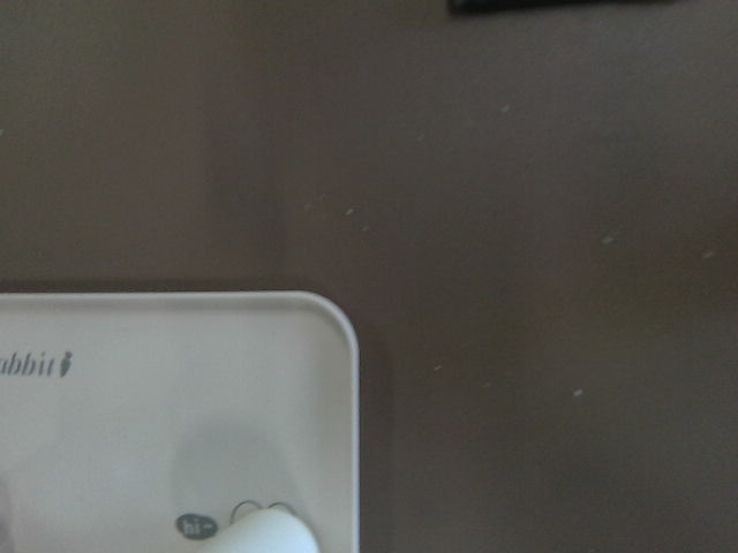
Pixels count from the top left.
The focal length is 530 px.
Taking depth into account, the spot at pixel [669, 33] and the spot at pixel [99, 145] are 32.4 cm apart.
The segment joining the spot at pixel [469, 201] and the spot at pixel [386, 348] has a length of 9.1 cm.
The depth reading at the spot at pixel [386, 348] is 29.3 cm.
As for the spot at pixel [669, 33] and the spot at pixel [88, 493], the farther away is the spot at pixel [88, 493].
